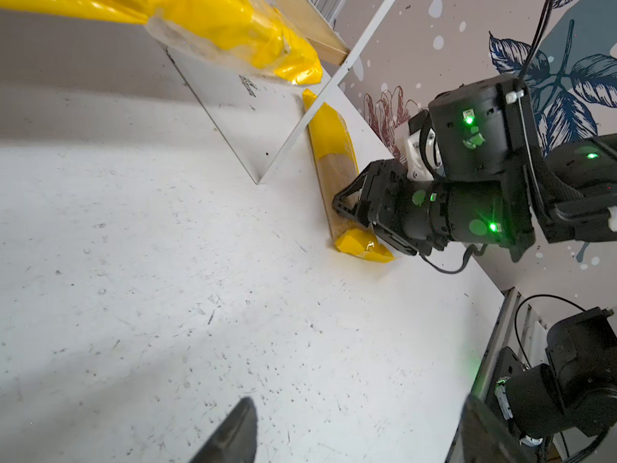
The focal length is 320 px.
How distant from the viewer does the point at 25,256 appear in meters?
0.215

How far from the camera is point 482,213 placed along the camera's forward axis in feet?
0.798

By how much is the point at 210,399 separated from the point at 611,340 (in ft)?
1.138

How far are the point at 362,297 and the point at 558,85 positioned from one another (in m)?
0.503

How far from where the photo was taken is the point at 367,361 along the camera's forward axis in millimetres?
301

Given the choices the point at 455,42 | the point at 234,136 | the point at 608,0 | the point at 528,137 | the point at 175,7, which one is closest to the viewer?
the point at 175,7

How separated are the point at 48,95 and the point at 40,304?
175 mm

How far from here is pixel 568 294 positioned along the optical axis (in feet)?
1.803

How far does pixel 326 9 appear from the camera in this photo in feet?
2.480

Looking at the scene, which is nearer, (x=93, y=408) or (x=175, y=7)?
(x=175, y=7)

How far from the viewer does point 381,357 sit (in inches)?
12.31

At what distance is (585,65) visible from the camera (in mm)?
463

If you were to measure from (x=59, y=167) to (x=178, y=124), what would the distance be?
12.0cm

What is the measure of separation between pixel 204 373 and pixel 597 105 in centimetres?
65.9

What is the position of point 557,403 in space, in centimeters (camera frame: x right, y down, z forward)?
(25.6, 16.5, 29.7)

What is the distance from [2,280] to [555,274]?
28.97 inches

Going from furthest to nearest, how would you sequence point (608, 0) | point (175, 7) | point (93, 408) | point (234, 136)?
1. point (608, 0)
2. point (234, 136)
3. point (93, 408)
4. point (175, 7)

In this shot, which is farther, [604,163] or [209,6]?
[604,163]

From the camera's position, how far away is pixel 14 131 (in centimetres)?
25.7

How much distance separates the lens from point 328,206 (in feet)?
1.319

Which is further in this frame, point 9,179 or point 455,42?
point 455,42

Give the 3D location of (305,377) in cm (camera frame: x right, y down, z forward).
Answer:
(0.0, 10.7, 26.0)

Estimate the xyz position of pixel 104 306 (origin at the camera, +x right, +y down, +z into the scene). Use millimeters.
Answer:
(-122, 43, 220)
